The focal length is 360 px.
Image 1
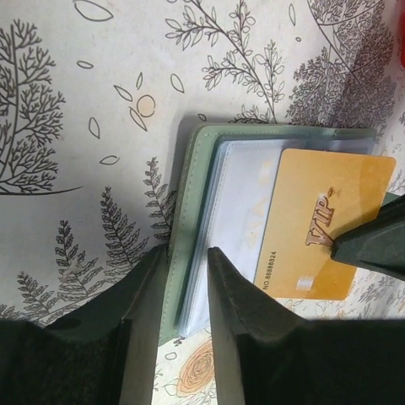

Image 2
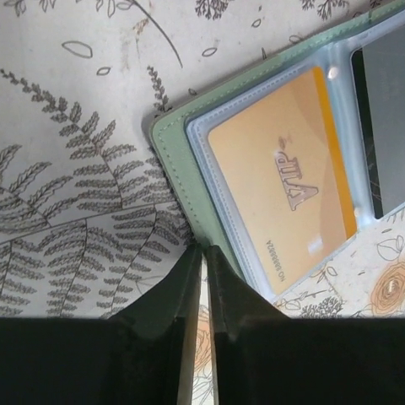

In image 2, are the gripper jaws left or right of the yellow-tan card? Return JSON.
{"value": "left"}
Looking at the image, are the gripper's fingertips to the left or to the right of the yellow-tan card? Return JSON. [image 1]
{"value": "left"}
